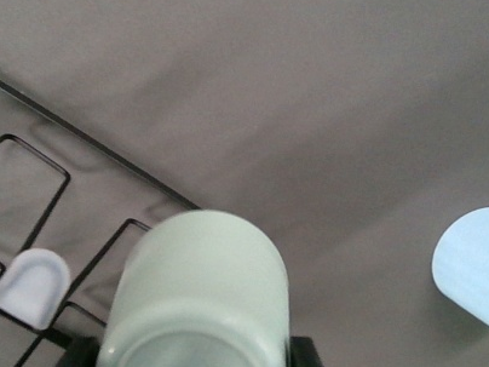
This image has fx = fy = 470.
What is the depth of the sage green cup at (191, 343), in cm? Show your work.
Physical size ≈ 5.3 cm
Edge pixels: (103, 336), (288, 351)
Size in pixels = sqrt((288 - 103)^2 + (351 - 336)^2) = 186 px
Distance = focal length * physical size / size in pixels = 470 * 5.3 / 186 = 13.4 cm
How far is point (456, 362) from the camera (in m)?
0.37
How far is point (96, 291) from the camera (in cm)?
31.8
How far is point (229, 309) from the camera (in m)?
0.13
